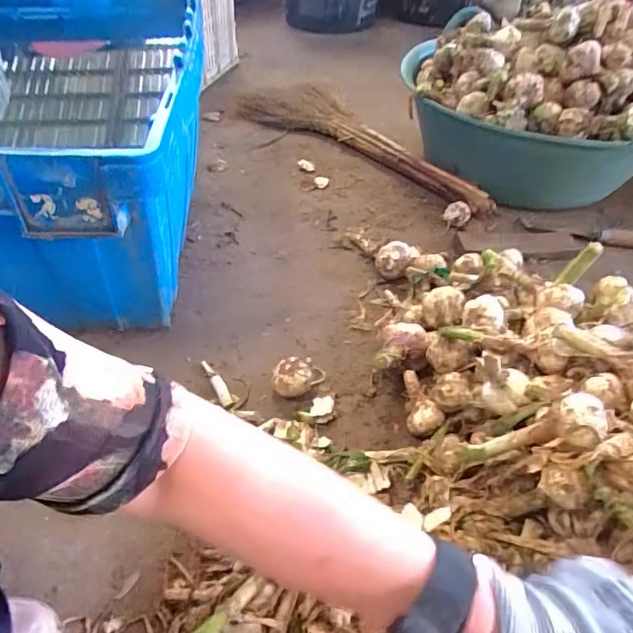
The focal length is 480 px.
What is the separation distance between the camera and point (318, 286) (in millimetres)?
797

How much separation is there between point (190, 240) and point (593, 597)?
2.493 ft

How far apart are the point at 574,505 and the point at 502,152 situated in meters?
0.681

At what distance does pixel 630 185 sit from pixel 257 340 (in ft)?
2.808

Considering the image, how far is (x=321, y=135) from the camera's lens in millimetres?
1178

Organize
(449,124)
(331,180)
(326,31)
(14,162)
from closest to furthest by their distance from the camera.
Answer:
(14,162) → (449,124) → (331,180) → (326,31)

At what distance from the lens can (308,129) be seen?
118.7cm

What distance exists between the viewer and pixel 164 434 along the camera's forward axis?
22.6cm

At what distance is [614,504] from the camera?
0.401 meters

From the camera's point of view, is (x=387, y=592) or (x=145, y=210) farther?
(x=145, y=210)

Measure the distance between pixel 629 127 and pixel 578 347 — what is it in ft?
1.666

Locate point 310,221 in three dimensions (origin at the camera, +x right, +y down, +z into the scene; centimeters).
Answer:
(-1.4, -18.0, 92.9)

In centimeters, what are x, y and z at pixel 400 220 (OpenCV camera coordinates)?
(16.1, -18.6, 95.7)

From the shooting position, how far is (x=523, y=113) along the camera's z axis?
0.839 meters

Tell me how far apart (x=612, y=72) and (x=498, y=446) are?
72.7 centimetres

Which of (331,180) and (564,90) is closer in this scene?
(564,90)

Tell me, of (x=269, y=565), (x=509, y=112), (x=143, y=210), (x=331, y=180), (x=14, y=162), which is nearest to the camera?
(x=269, y=565)

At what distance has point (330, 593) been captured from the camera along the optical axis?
0.779 feet

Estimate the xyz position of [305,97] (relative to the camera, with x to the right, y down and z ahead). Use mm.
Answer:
(-30, -539, 1213)

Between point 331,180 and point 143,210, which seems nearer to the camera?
point 143,210

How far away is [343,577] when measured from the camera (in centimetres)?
23.4

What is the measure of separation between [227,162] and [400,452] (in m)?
0.735

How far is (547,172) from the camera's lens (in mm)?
921
